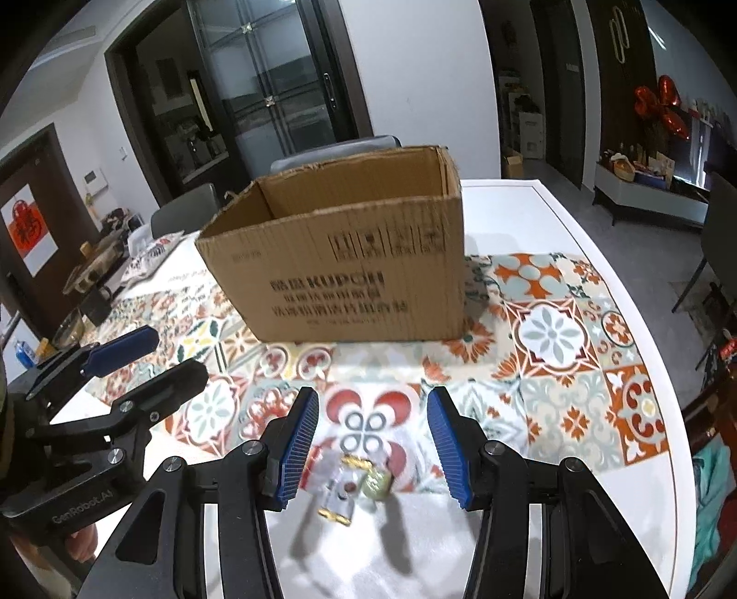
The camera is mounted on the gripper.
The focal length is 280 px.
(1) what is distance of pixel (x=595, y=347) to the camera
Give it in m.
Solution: 0.221 meters
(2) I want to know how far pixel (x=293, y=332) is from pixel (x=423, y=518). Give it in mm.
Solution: 218 millimeters
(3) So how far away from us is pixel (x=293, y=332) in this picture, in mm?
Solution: 294 millimeters
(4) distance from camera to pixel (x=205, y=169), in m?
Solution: 1.842 meters
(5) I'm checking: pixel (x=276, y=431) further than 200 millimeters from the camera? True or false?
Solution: false
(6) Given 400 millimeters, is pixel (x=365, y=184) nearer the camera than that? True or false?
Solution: true
